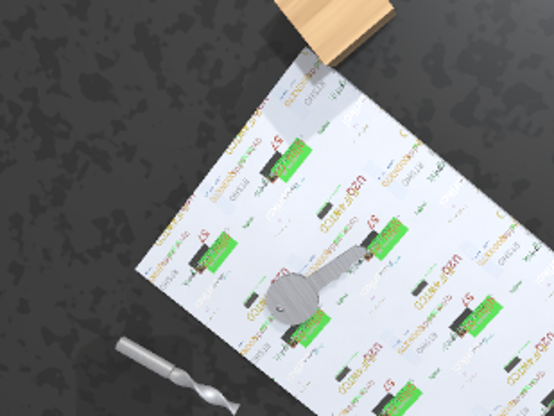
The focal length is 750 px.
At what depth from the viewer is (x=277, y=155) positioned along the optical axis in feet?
1.114

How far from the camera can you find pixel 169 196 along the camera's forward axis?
0.364 m

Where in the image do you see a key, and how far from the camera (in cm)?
(307, 289), 34.5 cm

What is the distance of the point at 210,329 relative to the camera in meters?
0.360

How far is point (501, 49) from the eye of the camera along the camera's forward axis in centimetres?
32.4

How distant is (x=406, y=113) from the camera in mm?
336

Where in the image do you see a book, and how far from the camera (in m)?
(406, 314), 0.341 m

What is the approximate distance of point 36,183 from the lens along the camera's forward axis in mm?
375

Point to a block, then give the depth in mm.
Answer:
[334,4], 300 mm

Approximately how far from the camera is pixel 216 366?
375 mm

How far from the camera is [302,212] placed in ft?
1.122
